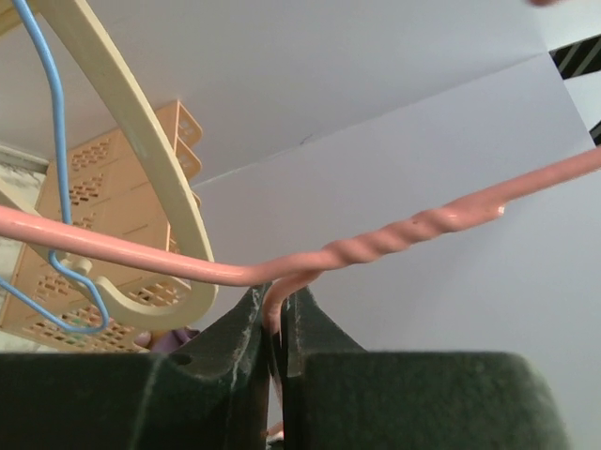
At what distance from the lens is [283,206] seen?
0.96 meters

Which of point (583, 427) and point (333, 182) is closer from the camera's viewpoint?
point (583, 427)

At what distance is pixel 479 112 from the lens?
845 millimetres

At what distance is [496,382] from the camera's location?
3.2 cm

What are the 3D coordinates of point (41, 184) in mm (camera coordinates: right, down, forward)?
(-446, -70, 696)

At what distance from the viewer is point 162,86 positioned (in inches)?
24.67

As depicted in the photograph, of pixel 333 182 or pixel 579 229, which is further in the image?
pixel 333 182

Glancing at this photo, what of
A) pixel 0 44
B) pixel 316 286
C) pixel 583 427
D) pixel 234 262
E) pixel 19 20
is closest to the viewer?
pixel 19 20

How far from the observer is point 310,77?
70.6 centimetres

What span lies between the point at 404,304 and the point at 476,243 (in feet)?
0.62

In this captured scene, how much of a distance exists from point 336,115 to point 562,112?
1.461 ft

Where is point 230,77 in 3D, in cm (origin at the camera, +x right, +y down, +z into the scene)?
(-11.2, -23.7, 65.2)

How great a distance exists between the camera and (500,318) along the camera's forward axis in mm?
761

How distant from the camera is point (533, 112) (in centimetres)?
81.1

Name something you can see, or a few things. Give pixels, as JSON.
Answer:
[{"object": "thin pink wire hanger", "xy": [181, 269]}]

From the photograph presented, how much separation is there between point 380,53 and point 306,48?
143mm

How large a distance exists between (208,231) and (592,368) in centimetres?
83.8

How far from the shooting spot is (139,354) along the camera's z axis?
34mm
